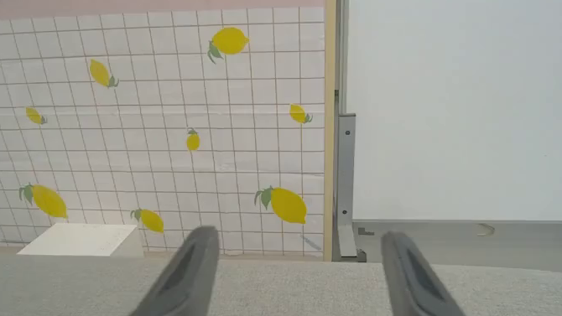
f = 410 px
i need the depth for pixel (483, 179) 104.9 centimeters
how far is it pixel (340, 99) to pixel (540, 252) 68.1 centimeters
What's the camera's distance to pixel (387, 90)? 100.9 centimeters
